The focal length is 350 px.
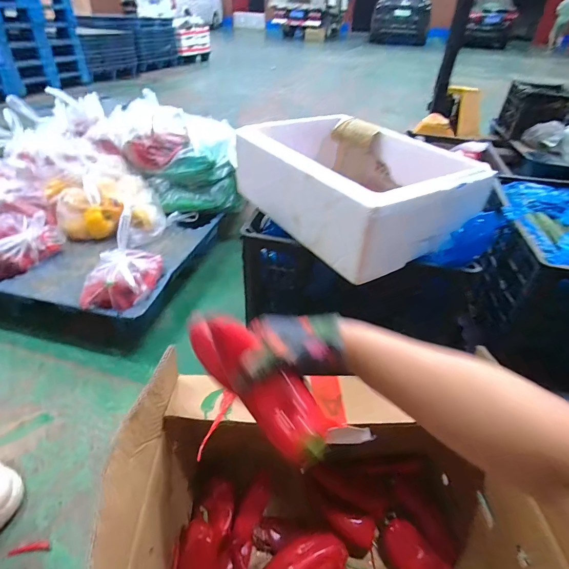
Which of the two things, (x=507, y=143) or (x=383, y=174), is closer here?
(x=383, y=174)

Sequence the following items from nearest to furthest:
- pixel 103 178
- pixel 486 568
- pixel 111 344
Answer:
pixel 486 568, pixel 111 344, pixel 103 178

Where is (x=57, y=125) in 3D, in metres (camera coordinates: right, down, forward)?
(-0.867, -0.608, 1.338)

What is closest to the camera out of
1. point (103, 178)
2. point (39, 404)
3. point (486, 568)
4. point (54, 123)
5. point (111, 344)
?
point (486, 568)

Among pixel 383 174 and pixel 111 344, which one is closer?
pixel 383 174

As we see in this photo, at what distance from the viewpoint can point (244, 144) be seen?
74.5 cm

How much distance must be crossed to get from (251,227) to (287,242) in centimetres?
8.6

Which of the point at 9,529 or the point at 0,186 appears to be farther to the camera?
the point at 0,186

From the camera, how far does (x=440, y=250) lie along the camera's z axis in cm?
62.8

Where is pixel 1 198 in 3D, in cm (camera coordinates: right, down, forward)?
(-87.7, -26.6, 108.4)

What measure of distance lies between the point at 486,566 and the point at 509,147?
251.2 centimetres

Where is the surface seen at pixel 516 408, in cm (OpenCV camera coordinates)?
(16.5, 8.8, 24.8)

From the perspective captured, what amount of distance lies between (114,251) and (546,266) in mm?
1029

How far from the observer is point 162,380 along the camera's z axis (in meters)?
0.493

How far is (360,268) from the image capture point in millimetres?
570

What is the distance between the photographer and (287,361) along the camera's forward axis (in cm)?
33.0

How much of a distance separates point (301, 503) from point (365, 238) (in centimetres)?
54.4

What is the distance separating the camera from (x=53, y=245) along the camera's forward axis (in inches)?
43.14

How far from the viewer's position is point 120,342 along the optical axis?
3.475ft

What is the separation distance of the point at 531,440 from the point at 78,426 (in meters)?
0.919

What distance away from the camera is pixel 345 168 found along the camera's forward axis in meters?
0.949

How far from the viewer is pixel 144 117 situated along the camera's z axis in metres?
1.287

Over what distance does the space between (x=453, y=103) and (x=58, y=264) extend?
252.8 cm
